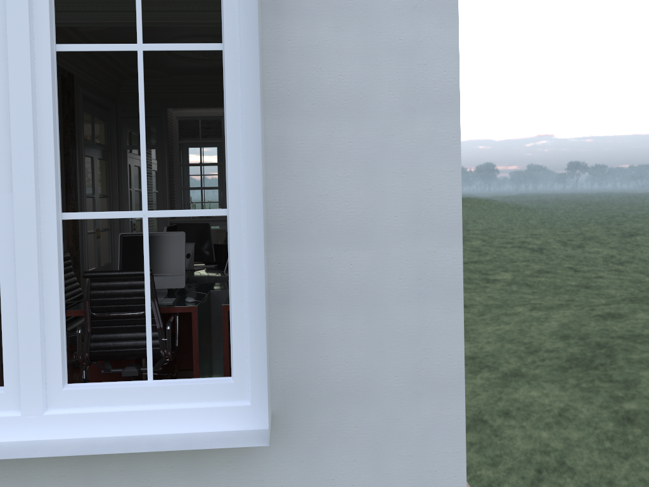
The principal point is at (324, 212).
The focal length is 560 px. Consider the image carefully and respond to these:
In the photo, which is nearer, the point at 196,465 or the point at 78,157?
the point at 196,465

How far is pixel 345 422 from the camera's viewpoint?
2.01 meters

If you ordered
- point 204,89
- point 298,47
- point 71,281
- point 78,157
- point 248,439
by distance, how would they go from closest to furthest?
point 248,439, point 298,47, point 71,281, point 78,157, point 204,89

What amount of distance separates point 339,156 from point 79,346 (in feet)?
8.13

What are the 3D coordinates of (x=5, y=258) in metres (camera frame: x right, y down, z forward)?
(-1.03, 0.15, 1.81)

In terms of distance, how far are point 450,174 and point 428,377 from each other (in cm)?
74

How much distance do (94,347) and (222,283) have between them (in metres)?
1.35

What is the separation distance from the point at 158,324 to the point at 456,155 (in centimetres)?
238

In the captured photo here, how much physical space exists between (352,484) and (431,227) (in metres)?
0.97

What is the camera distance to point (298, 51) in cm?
197

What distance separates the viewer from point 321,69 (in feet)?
6.48

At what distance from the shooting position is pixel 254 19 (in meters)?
1.82

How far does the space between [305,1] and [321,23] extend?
93 millimetres

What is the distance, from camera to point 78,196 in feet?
19.4

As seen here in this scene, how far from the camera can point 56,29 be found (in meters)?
5.01

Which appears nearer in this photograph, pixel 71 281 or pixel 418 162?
pixel 418 162

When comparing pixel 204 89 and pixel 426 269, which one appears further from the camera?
pixel 204 89

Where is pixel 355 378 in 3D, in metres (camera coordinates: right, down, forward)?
(0.11, 0.60, 2.01)

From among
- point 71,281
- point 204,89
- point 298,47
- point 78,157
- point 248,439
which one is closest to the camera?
point 248,439

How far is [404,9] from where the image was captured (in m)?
1.99

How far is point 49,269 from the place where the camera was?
1.81 meters

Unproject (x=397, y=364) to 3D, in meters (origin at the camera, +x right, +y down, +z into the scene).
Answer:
(0.26, 0.55, 2.02)

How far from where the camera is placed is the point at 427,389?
6.65 ft
